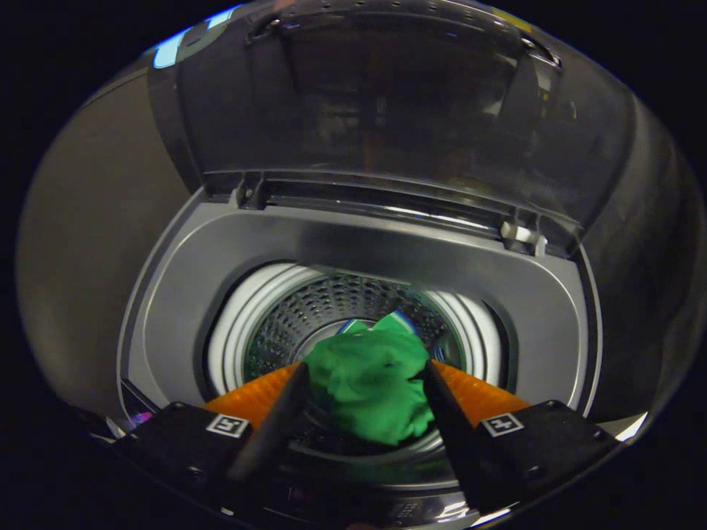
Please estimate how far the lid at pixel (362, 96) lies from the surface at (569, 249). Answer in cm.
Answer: 21.7
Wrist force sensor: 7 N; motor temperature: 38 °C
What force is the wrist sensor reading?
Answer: 7 N
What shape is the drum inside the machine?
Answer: The drum is round, like a cylinder.
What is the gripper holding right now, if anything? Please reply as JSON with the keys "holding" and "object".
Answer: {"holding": true, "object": "crumpled green cloth"}
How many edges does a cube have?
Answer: 12 edges
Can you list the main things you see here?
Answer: Top-loading washing machine, open see-through lid, drum, green cloth, gripper fingers
